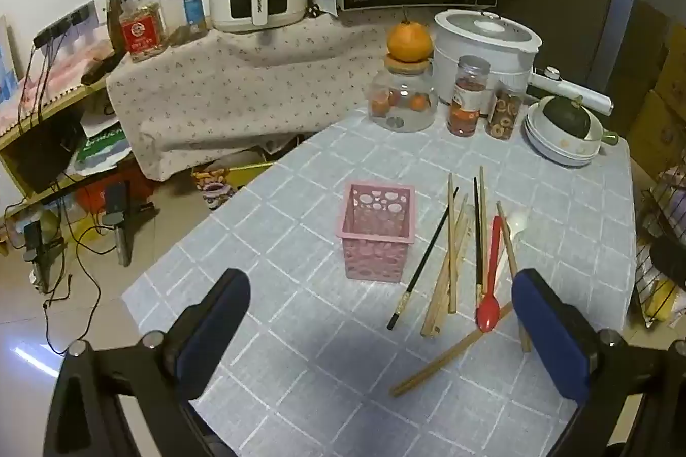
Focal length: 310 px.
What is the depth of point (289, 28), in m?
0.623
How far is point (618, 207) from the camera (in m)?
0.457
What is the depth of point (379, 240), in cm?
30.0
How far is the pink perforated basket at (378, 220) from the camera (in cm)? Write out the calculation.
Physical span ~ 11.5 cm
Edge pixels: (370, 279), (380, 183)
Span in the image = sqrt((380 - 370)**2 + (279 - 183)**2) = 97 px
Distance = focal length * physical span / span in the image = 310 * 11.5 / 97 = 36.8 cm
